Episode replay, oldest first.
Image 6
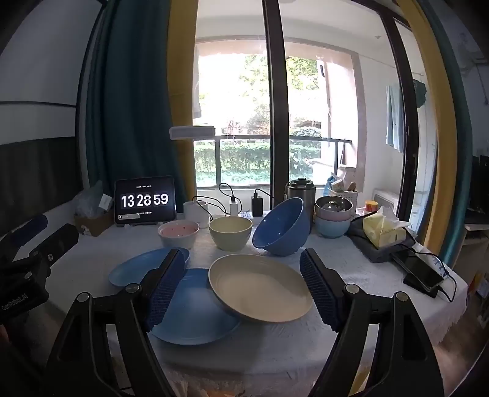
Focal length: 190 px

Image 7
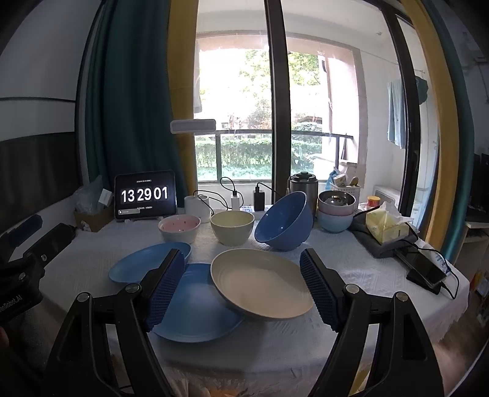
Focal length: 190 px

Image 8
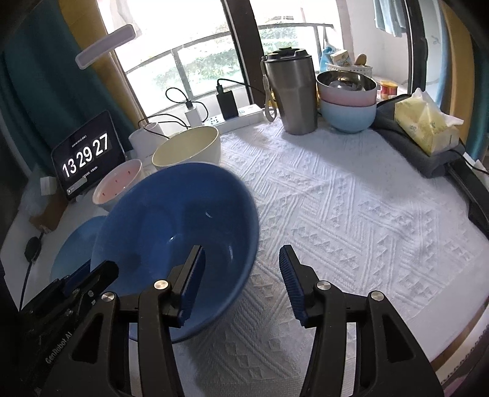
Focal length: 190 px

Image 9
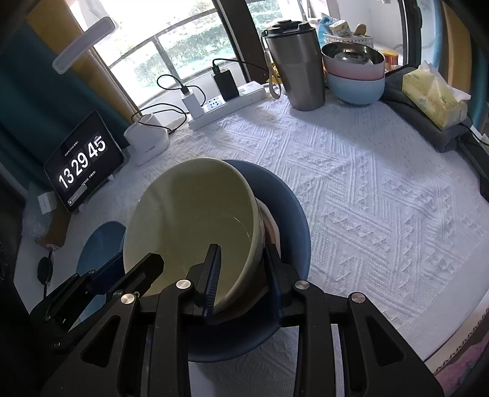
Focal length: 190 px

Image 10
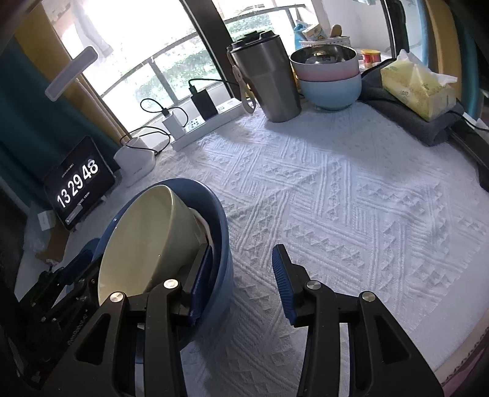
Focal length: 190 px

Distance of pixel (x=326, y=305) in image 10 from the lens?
roughly 0.062 m

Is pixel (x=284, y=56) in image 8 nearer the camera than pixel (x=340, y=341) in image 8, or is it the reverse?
pixel (x=340, y=341) in image 8

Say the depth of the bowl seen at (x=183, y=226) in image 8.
roughly 0.210 m

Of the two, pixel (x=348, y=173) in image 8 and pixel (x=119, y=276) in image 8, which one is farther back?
pixel (x=348, y=173) in image 8

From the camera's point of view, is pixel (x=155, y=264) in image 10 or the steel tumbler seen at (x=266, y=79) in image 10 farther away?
the steel tumbler seen at (x=266, y=79) in image 10

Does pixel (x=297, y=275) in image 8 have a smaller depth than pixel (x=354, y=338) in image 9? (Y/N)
N

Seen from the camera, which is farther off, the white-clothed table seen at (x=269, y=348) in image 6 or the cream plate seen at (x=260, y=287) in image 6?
the cream plate

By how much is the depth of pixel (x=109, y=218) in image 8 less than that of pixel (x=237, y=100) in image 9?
0.196 m

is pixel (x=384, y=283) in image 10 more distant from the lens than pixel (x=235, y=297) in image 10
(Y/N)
N

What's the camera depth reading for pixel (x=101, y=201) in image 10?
roughly 0.417 m

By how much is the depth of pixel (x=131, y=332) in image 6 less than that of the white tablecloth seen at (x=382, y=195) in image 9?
0.127 m

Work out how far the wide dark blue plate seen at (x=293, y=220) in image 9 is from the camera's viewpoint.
roughly 0.118 m

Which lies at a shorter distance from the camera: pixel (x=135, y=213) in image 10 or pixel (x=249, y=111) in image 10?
pixel (x=135, y=213) in image 10

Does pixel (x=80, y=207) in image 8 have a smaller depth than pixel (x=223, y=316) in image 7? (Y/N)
N

